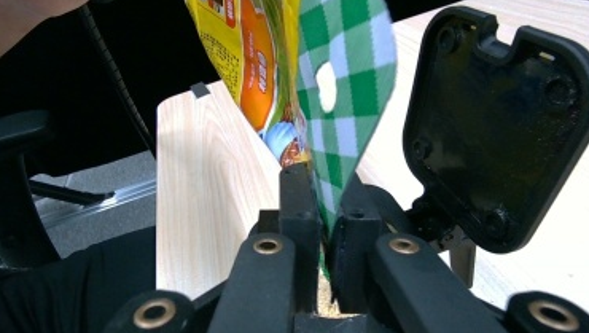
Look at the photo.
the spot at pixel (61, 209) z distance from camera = 1.36 meters
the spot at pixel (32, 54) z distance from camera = 1.09 meters
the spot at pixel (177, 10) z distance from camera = 1.13 meters
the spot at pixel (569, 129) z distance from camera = 0.09 meters
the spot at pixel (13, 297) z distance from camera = 0.34 meters
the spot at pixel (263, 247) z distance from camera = 0.07 meters
